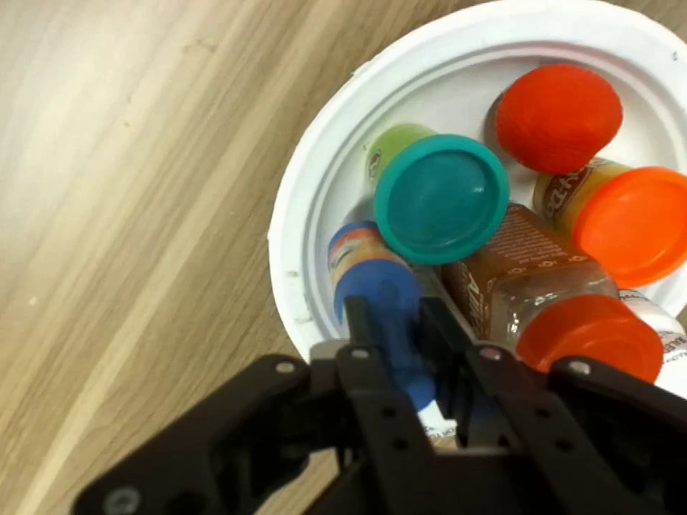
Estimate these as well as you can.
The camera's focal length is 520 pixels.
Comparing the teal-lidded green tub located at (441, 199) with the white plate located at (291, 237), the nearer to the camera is the teal-lidded green tub.
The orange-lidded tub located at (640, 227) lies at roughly 22.2 cm from the camera.
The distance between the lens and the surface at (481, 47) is 21.3 cm.
